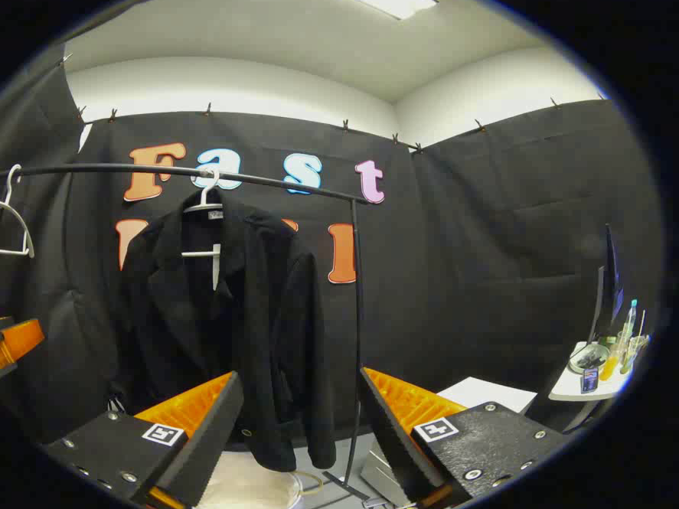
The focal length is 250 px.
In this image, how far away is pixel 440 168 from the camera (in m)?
1.437

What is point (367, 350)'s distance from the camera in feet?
4.028

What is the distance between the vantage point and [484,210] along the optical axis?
1210mm

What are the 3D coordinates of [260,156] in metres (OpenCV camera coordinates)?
(-0.373, -0.560, 1.084)

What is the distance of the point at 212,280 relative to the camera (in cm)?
41.0

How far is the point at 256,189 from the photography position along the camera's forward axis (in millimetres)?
1069

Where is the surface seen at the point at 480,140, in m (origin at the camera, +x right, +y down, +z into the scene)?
(0.934, -0.800, 1.204)

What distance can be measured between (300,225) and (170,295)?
846mm

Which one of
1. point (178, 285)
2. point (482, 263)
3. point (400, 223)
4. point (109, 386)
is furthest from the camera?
point (400, 223)

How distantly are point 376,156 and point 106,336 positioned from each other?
6.018 feet

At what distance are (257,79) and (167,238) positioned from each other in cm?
218.5

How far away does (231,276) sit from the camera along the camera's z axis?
36.8 centimetres

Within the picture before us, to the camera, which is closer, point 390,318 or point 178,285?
point 178,285

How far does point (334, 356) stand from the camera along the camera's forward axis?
112.0cm

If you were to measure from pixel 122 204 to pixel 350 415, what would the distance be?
1705mm

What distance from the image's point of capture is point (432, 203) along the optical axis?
148.6 centimetres

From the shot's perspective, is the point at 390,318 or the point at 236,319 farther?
the point at 390,318
